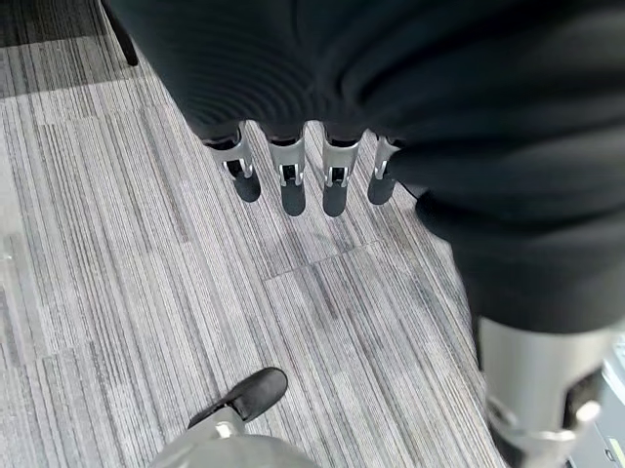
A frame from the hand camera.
Relative to the camera, the point at 397,80 sits at a depth of 2.4 inches.
The point at 547,240 appears at a camera distance of 2.5 inches.
Measured from the camera, the closer of the point at 400,355 and the point at 284,180 is the point at 284,180.
The camera depth at the point at 201,172 is 25.2 inches.
From the look of it, the point at 365,252 is 26.4 inches from the camera.
The depth of the point at 33,336 is 19.6 inches.
The direct distance between the point at 547,240 and the point at 201,172 works out to 26.2 inches.
